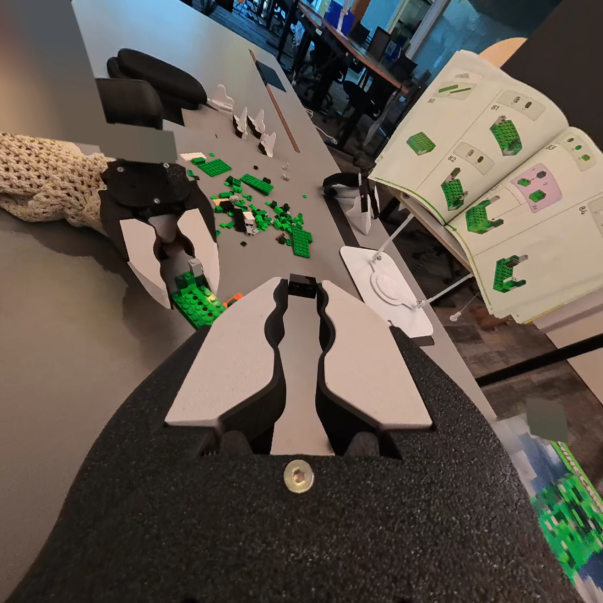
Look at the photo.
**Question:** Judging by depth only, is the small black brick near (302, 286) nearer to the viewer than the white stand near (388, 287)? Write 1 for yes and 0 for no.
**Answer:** 1

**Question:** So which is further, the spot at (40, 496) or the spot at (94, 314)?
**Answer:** the spot at (94, 314)

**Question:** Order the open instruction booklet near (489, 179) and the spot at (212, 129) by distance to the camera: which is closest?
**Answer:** the open instruction booklet near (489, 179)

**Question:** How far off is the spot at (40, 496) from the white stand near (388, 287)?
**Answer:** 0.533 m

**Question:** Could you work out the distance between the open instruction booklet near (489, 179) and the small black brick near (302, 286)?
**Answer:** 0.369 m

